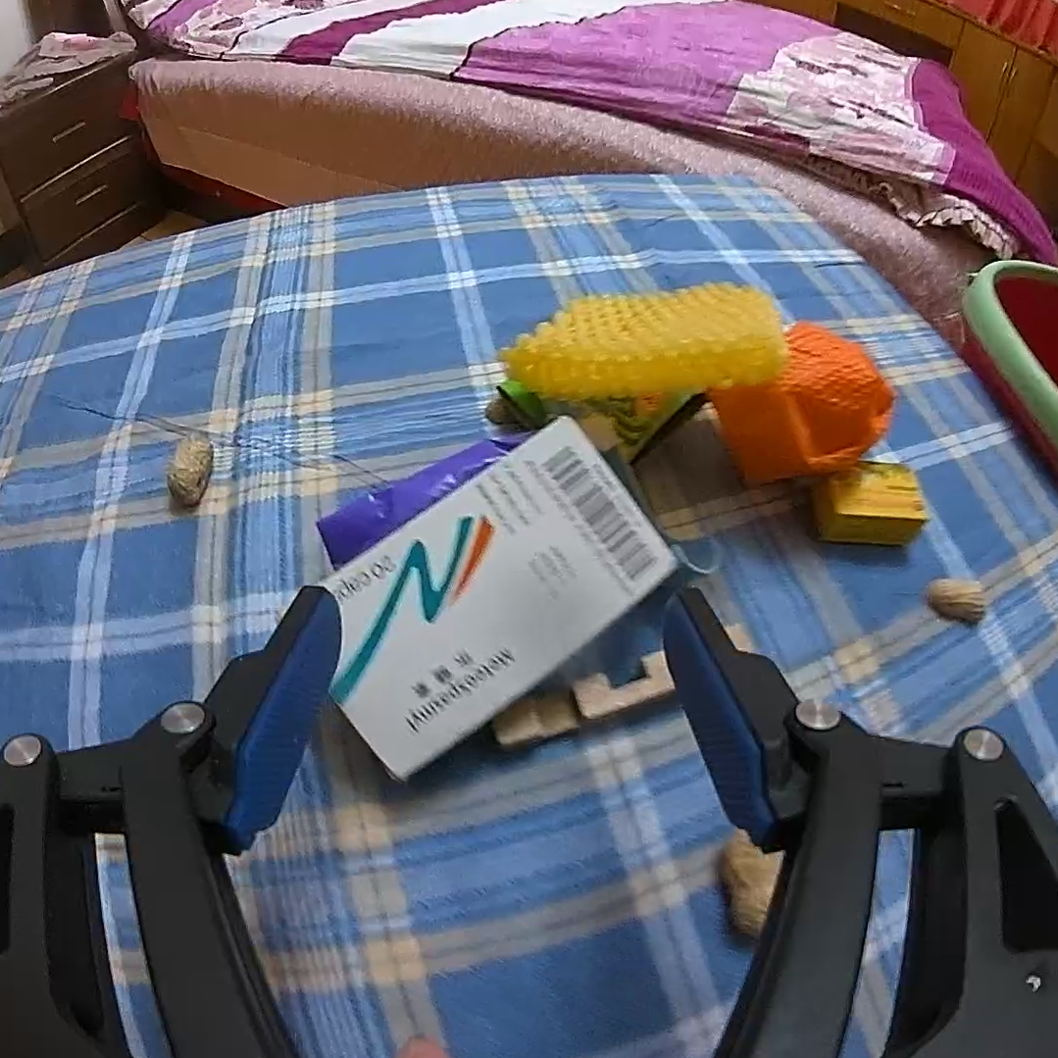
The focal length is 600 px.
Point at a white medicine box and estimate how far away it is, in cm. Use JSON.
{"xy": [506, 588], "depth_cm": 13.8}
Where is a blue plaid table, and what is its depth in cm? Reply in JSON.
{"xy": [124, 539], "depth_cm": 17.5}
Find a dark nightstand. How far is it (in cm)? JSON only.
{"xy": [55, 157], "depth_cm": 103.4}
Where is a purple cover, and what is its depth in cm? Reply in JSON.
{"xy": [613, 49], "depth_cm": 74.0}
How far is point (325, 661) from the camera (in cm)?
10.5
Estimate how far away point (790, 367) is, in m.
0.170
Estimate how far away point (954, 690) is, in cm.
14.8
